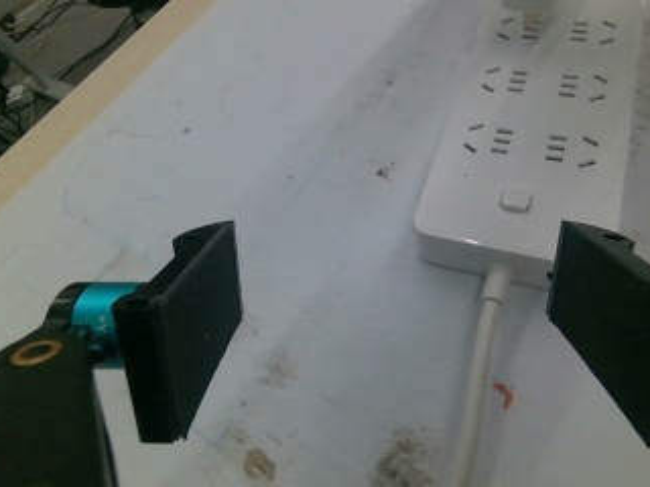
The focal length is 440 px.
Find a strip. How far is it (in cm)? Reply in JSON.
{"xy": [535, 130], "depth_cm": 21.8}
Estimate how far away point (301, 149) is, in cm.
28.6
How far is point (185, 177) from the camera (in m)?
0.296
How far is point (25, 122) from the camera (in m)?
1.501
